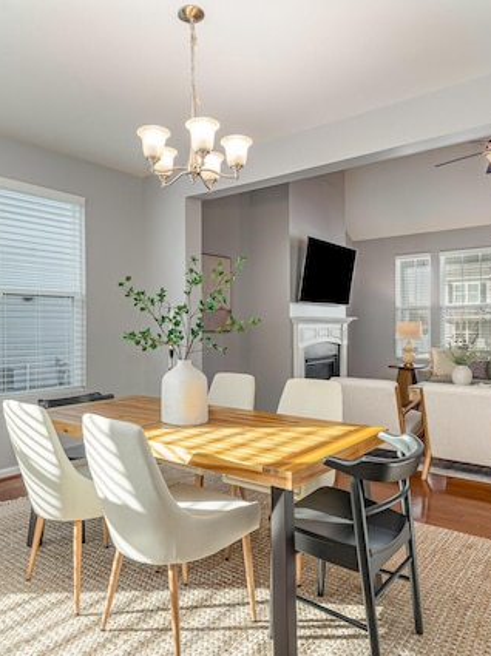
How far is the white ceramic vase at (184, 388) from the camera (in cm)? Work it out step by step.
Edge pixels: (184, 359), (184, 426)
True size ~ 32.9 cm
Size in the image = 426 - 359 = 67 px
Focal length ~ 490 px
Distance = focal length * true size / size in the image = 490 * 32.9 / 67 = 240.6 cm
